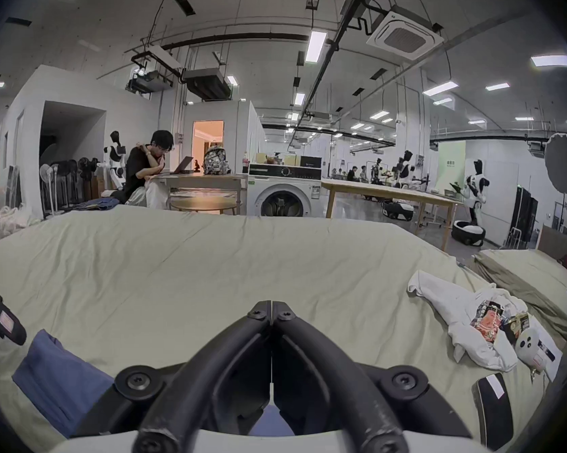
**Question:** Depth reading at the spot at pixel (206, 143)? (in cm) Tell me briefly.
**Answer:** It's 647 cm away.

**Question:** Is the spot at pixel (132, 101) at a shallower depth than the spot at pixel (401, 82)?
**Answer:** Yep.

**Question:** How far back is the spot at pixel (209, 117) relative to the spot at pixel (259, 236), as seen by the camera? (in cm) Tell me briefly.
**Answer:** Roughly 484 cm.

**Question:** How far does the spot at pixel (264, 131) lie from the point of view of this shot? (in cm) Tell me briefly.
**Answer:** 802 cm from the camera.

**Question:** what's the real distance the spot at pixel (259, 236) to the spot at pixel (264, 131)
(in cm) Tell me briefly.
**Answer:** Somewhere around 853 cm.

